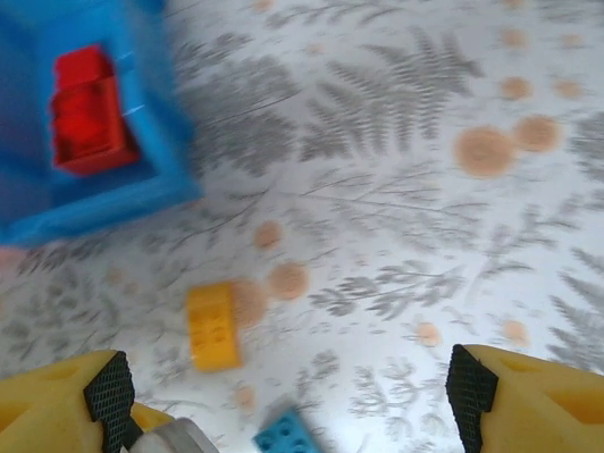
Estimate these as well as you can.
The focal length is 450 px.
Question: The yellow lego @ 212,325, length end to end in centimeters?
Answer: My estimate is 6.3 centimeters.

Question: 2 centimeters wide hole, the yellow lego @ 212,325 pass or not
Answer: No

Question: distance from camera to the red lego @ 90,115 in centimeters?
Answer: The red lego @ 90,115 sits about 35.0 centimeters away.

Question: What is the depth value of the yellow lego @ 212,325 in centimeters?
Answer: 31.6 centimeters or so.

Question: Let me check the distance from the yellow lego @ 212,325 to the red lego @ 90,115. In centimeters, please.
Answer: That's roughly 19.1 centimeters.

